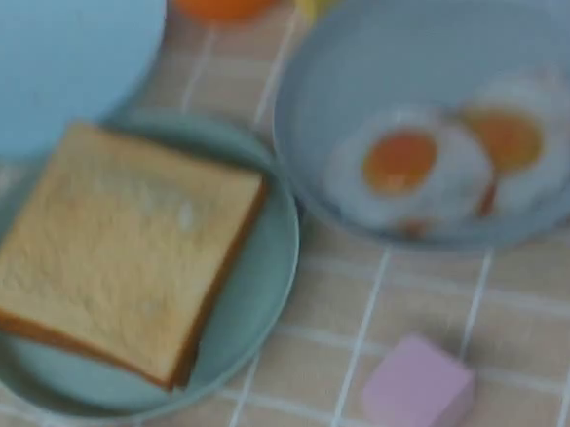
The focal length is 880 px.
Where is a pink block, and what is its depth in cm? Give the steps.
Location: (421, 384)
Endpoints: (380, 365), (458, 423)
Apparent span = sqrt((458 - 380)^2 + (423 - 365)^2) = 97 px
Physical span: about 4.3 cm
Distance from the camera = focal length * physical span / apparent span = 880 * 4.3 / 97 = 39.0 cm
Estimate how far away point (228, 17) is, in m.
0.530
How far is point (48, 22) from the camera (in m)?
0.584
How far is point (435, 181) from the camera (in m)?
0.442
